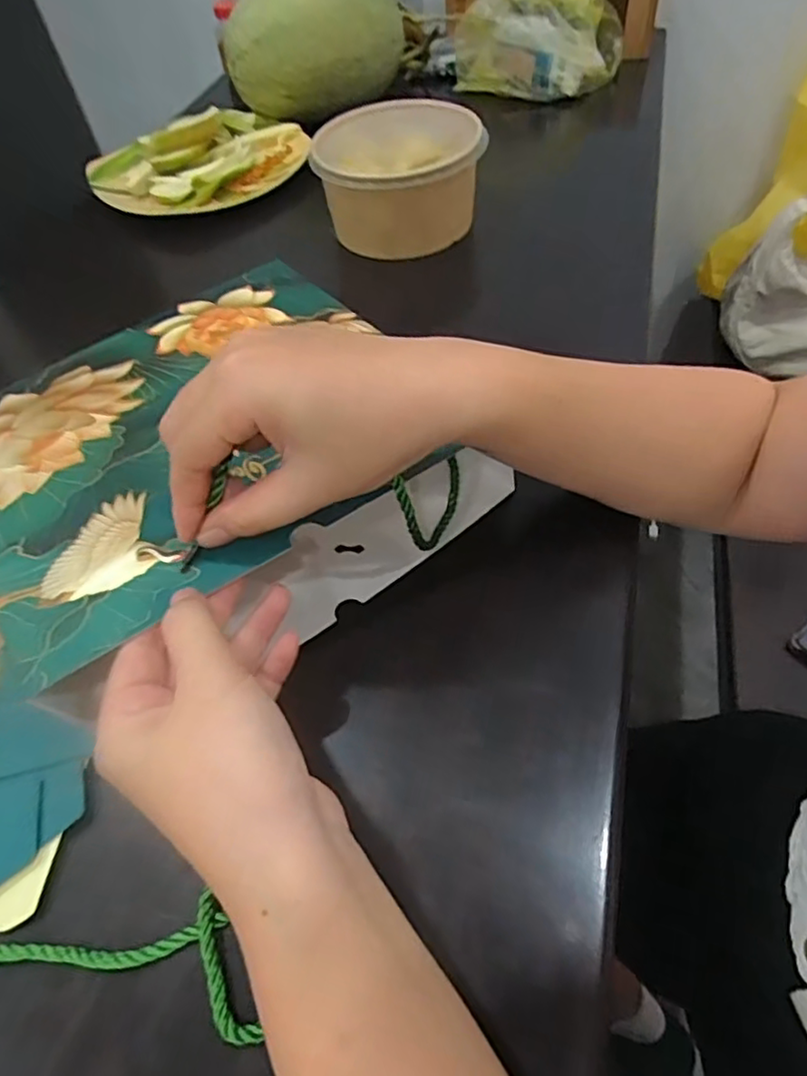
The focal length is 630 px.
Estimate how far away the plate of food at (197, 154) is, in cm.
66.6
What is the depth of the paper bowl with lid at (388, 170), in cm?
55.5
